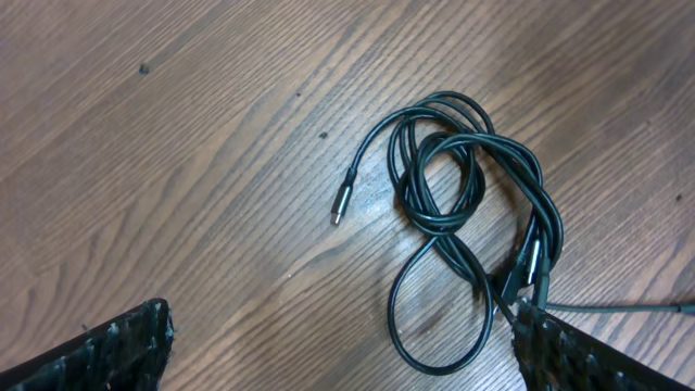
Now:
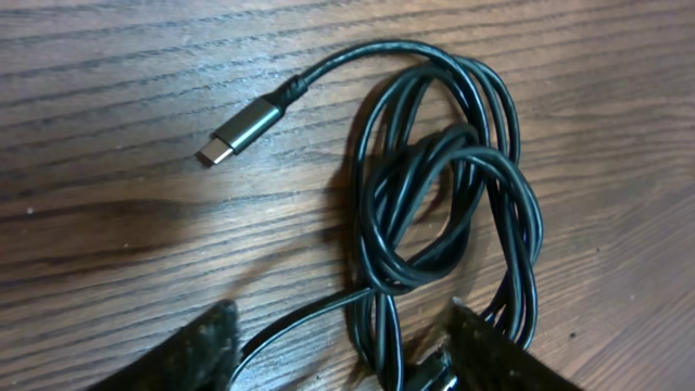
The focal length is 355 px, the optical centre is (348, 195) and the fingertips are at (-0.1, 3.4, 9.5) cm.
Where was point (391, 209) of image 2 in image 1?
[414, 196]
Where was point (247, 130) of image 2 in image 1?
[341, 203]
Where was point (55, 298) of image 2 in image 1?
[312, 305]
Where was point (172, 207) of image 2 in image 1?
[333, 251]
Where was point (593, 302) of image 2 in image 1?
[682, 162]
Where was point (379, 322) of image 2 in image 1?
[455, 252]
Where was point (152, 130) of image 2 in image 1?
[310, 225]
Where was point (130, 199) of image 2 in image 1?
[317, 255]
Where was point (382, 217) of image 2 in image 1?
[413, 203]
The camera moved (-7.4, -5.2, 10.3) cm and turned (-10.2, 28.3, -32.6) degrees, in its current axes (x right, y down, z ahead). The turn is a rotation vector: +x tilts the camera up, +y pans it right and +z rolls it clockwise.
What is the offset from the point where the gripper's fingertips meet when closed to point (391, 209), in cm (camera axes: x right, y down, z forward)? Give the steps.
In image 1: (414, 196)
Lens distortion: small
Without the rotation = (414, 196) rotated by (10.2, -28.3, 32.6) degrees = (251, 120)
Parallax in x = 251 − 391 = -140 px
Pixels from centre = 251 − 348 = -97 px
Depth = (focal length × move right − pixels from centre × move ahead) / parallax = (355 × (-7.4) − (-97) × 10.3) / (-140) = (-2627 − (-999.1)) / (-140) = -1627.9 / (-140) = 11.6 cm
Right of the camera = (x − centre x) × depth / focal length = (391 − 348) × 11.6 / 355 = 1.4 cm
Down from the camera = (y − centre y) × depth / focal length = (209 − 195) × 11.6 / 355 = 0.5 cm
From the fingertips = (right, down, depth) − fingertips = (1.4, 0.5, 11.6) − (-0.1, 3.4, 9.5) = (1.5, -2.9, 2.1) cm
Is that point where the fingertips would close? no
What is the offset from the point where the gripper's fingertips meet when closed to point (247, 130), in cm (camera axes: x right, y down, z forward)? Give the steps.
In image 1: (341, 203)
Lens distortion: small
Without the rotation = (341, 203) rotated by (10.2, -28.3, 32.6) degrees = (173, 77)
Parallax in x = 173 − 247 = -74 px
Pixels from centre = 173 − 348 = -175 px
Depth = (focal length × move right − pixels from centre × move ahead) / parallax = (355 × (-7.4) − (-175) × 10.3) / (-74) = (-2627 − (-1802.5)) / (-74) = -824.5 / (-74) = 11.1 cm
Right of the camera = (x − centre x) × depth / focal length = (247 − 348) × 11.1 / 355 = -3.2 cm
Down from the camera = (y − centre y) × depth / focal length = (130 − 195) × 11.1 / 355 = -2.0 cm
From the fingertips = (right, down, depth) − fingertips = (-3.2, -2.0, 11.1) − (-0.1, 3.4, 9.5) = (-3.1, -5.4, 1.6) cm
Is that point where the fingertips would close? no
